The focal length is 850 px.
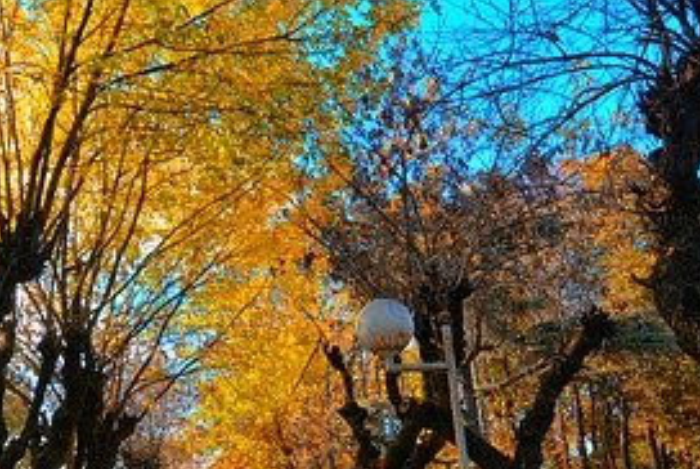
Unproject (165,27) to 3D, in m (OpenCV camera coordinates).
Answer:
(-1.70, -1.88, 7.69)

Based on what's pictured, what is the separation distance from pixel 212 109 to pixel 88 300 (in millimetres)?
6085

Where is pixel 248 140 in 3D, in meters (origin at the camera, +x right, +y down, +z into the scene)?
(-1.14, -1.01, 9.23)

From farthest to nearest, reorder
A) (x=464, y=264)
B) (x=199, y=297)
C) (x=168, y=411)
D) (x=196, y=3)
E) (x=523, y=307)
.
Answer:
(x=168, y=411), (x=523, y=307), (x=199, y=297), (x=464, y=264), (x=196, y=3)

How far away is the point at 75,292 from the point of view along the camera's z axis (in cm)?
1300

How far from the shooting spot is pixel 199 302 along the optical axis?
682 inches

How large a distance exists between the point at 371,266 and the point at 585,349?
3.33m

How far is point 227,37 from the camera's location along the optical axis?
856 cm

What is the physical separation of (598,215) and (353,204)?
3.22 m

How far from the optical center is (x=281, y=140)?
9.82m

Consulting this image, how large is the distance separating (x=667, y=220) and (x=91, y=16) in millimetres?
6274

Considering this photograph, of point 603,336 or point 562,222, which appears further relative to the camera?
point 562,222

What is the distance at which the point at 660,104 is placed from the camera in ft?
17.8

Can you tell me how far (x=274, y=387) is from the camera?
852 inches

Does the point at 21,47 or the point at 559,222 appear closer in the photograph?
the point at 21,47

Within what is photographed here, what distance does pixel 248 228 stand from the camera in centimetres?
1388

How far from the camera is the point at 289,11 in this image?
850 cm

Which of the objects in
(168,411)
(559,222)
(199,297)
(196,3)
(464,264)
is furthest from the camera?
(168,411)

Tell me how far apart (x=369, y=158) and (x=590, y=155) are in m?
3.03

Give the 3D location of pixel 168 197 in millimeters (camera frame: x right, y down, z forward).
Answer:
(-2902, -589, 13214)

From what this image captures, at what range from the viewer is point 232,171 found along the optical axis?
1144 centimetres

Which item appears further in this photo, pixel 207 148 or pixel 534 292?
pixel 534 292

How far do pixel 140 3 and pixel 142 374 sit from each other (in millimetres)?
13765
